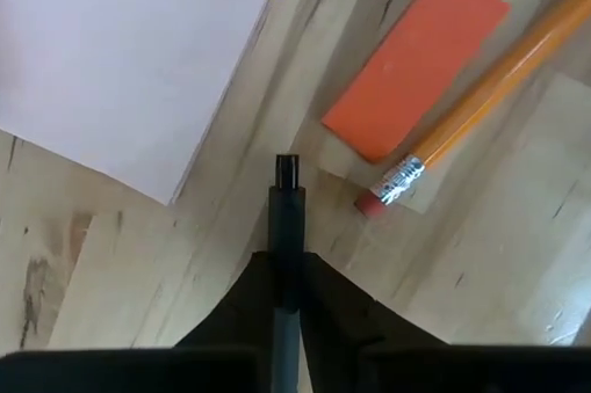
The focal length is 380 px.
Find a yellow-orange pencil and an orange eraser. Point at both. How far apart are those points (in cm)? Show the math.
Yellow-orange pencil: at (566, 16), depth ≈ 9.4 cm
Orange eraser: at (441, 29), depth ≈ 9.5 cm
Offset across the image ≈ 3.1 cm
Depth offset = 9.5 - 9.4 = 0.1 cm
Total distance = √(offset across the image² + depth offset²) = √(3.1² + 0.1²) = 3.1 cm
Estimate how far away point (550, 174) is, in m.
0.11
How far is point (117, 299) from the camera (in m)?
0.11
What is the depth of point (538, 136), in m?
0.10
